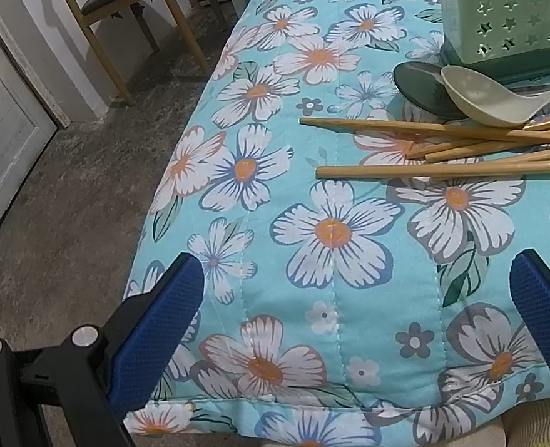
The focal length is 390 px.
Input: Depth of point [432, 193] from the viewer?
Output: The depth at point [432, 193] is 19.5 cm.
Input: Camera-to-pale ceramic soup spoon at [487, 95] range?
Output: The pale ceramic soup spoon at [487, 95] appears at a camera distance of 21.0 cm.
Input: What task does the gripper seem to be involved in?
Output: Probably tidying up chopsticks and spoons
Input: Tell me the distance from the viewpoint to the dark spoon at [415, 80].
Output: In camera coordinates, the dark spoon at [415, 80] has a depth of 20.3 cm.
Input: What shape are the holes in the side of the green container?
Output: The holes are star-shaped.
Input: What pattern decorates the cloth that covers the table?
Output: It has a pattern of large flowers with leaves and smaller blossoms.
